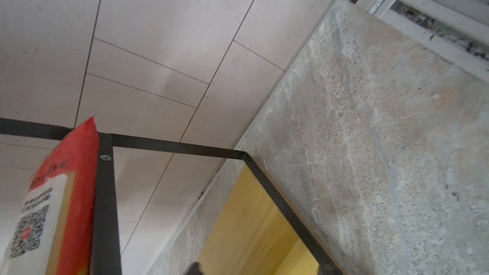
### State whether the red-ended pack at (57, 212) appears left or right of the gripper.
For the red-ended pack at (57, 212), it's left.

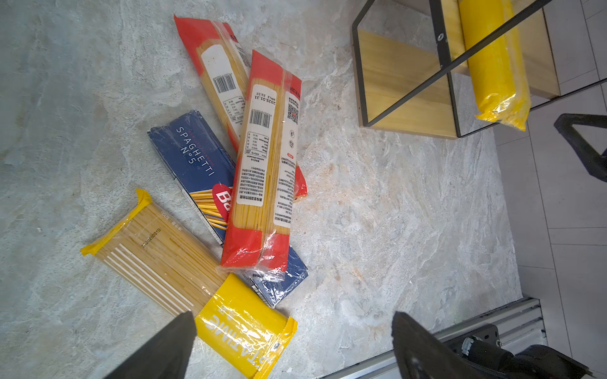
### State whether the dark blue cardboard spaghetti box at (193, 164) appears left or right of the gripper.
For the dark blue cardboard spaghetti box at (193, 164), it's left.

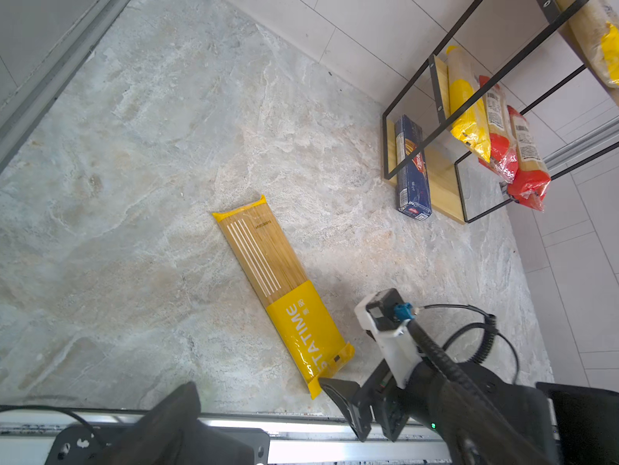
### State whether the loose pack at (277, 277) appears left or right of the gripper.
For the loose pack at (277, 277), it's left.

